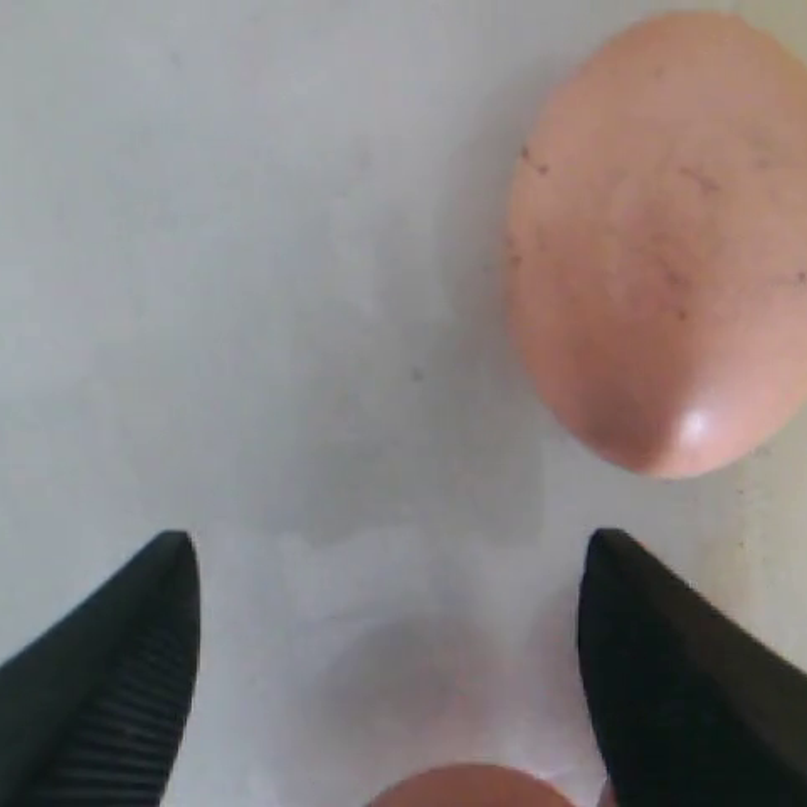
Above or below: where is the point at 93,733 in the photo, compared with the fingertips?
below
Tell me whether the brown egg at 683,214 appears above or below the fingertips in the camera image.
above
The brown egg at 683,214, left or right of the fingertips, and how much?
3.4 cm to the right
